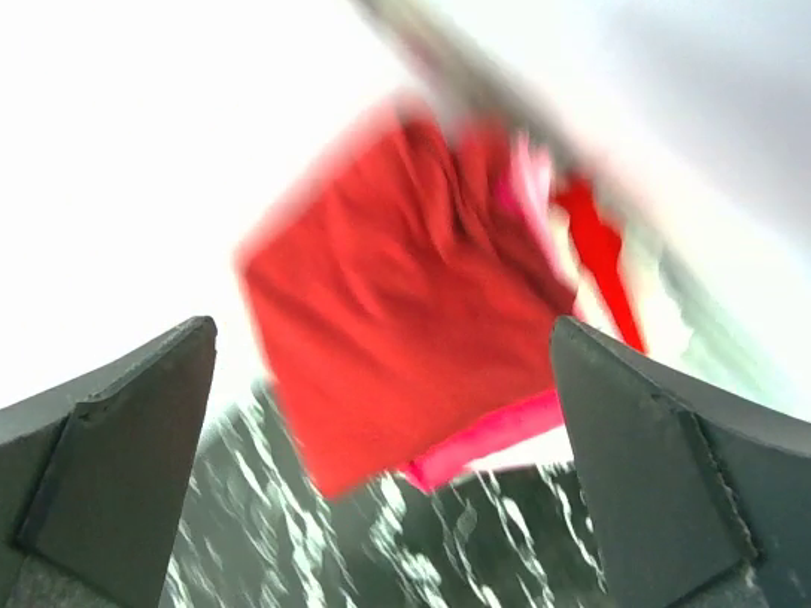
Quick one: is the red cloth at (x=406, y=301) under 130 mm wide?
No.

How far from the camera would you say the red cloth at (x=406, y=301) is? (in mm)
413 mm.

